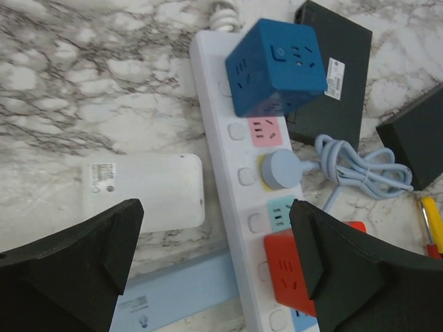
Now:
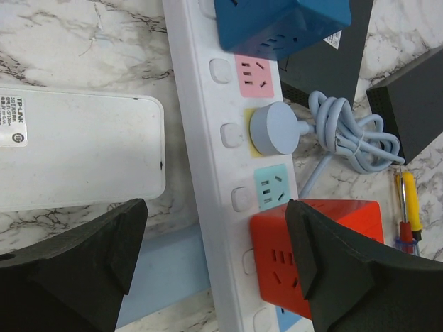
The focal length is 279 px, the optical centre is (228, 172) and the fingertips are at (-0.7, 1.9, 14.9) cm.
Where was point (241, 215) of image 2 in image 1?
[256, 235]
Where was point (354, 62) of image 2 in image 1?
[356, 107]
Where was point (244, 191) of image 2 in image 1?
[258, 217]
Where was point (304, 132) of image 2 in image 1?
[307, 169]
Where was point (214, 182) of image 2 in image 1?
[234, 211]
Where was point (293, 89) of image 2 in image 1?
[302, 136]
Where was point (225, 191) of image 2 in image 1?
[242, 217]
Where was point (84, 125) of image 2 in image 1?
[149, 177]
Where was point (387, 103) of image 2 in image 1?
[395, 138]
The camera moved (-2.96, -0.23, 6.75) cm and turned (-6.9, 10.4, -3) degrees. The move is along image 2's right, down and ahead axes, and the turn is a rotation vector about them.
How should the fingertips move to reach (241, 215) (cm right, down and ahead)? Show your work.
Match in image 1: (256, 235)
Lens distortion: small
With the camera's turn undone = (256, 235) rotated by (6.9, -10.4, 3) degrees = (203, 200)
Disparity in x = 203 - 241 = -38 px
Pixels from centre = 203 - 228 = -25 px
Depth = (focal length * move right - pixels from centre * move ahead) / disparity = (279 * (-2.96) - (-25) * 6.75) / (-38) = (-825.84 - (-168.75)) / (-38) = -657.09 / (-38) = 17.3 cm
Right of the camera = (x - centre x) * depth / focal length = (241 - 228) * 17.3 / 279 = 0.8 cm
Down from the camera = (y - centre y) * depth / focal length = (215 - 172) * 17.3 / 279 = 2.7 cm
From the fingertips = (right, down, depth) - fingertips = (0.8, 2.7, 17.3) - (-0.7, 1.9, 14.9) = (1.5, 0.8, 2.4) cm
Between the fingers? no
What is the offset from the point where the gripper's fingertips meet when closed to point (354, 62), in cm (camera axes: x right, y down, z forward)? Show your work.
Match in image 1: (356, 107)
Lens distortion: small
With the camera's turn undone = (356, 107) rotated by (6.9, -10.4, 3) degrees = (306, 81)
Disparity in x = 306 - 354 = -48 px
Pixels from centre = 306 - 228 = 78 px
Depth = (focal length * move right - pixels from centre * move ahead) / disparity = (279 * (-2.96) - 78 * 6.75) / (-48) = (-825.84 - 526.5) / (-48) = -1352.34 / (-48) = 28.2 cm
Right of the camera ≈ 12.9 cm
Down from the camera ≈ -11.3 cm
From the fingertips = (right, down, depth) - fingertips = (12.9, -11.3, 28.2) - (-0.7, 1.9, 14.9) = (13.6, -13.2, 13.3) cm
Between the fingers? no
